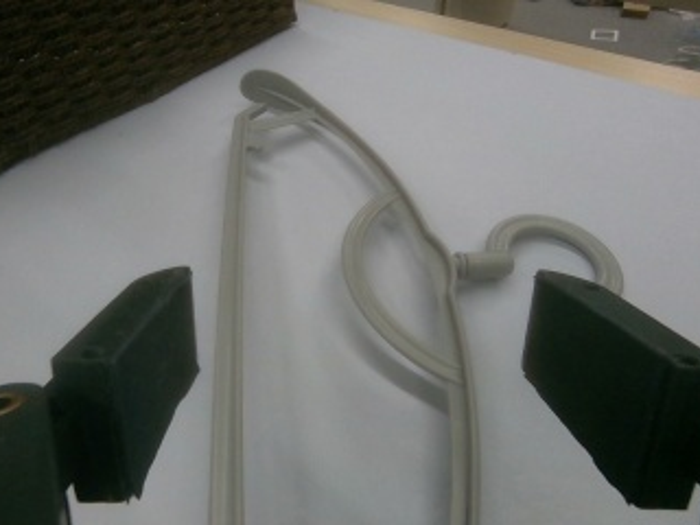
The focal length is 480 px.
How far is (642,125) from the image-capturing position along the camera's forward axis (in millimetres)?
332

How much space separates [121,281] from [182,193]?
2.92 inches

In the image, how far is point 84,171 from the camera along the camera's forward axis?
30.8cm

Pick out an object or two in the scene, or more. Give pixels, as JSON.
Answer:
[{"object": "hanger", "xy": [230, 329]}]

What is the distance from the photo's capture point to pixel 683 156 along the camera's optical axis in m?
0.308

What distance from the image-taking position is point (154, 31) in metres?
0.355

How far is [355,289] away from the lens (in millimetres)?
218

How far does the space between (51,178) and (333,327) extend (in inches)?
8.91

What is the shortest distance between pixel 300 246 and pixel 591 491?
0.545ft

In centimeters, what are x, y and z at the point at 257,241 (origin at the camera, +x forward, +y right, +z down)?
(26.0, -5.2, -1.1)

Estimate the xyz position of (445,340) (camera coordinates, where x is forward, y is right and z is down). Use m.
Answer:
(0.213, 0.041, 0.034)

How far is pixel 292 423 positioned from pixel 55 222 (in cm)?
19.7

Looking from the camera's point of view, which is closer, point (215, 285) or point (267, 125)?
point (215, 285)

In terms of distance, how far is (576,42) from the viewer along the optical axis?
6.147ft

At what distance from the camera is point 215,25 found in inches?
15.63

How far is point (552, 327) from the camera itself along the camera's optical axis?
3.64 inches

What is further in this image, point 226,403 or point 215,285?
point 215,285

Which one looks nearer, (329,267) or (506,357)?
(506,357)
